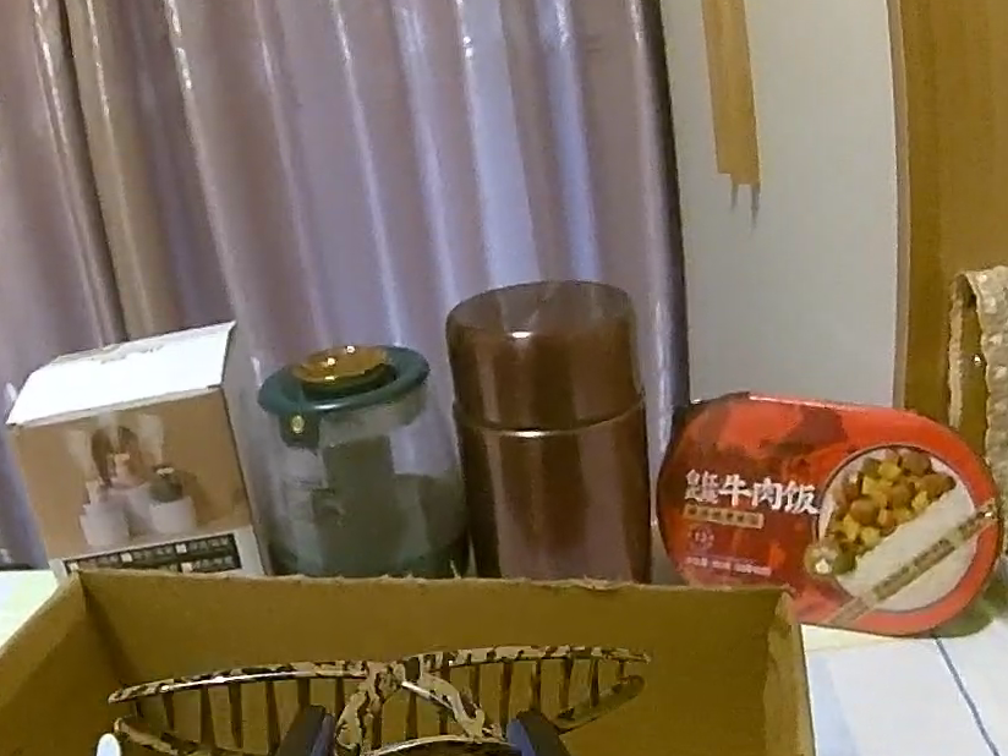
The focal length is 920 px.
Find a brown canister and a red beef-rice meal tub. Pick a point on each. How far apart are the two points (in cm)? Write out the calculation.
Brown canister: at (547, 438), depth ~ 49.6 cm
Red beef-rice meal tub: at (828, 511), depth ~ 48.6 cm
Gap in the image plane ~ 16.8 cm
Depth gap = 49.6 - 48.6 = 1.0 cm
Total distance = sqrt(gap in the image plane**2 + depth gap**2) = sqrt(16.8**2 + 1.0**2) = 16.8 cm
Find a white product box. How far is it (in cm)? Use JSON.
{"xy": [131, 463], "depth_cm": 49.8}
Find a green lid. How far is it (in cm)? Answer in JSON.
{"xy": [387, 390], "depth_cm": 50.8}
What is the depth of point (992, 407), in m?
0.497
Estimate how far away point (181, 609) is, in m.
0.420
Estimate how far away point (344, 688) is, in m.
0.149
